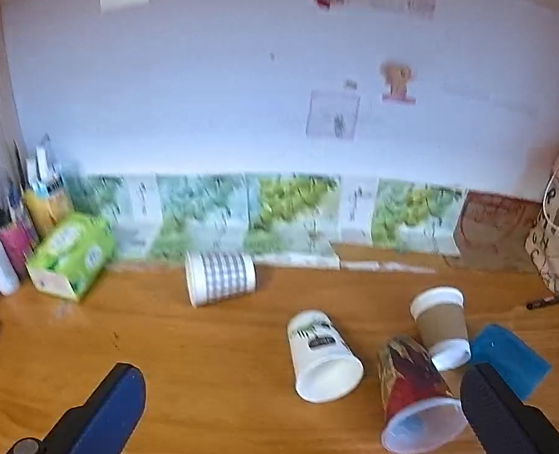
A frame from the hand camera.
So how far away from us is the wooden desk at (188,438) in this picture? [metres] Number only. 0.350
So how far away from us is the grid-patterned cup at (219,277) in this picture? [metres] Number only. 0.488
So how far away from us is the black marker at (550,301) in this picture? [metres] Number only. 0.500
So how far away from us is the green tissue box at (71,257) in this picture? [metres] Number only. 0.493
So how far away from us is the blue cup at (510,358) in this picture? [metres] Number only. 0.372
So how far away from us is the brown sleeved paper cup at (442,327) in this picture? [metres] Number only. 0.411
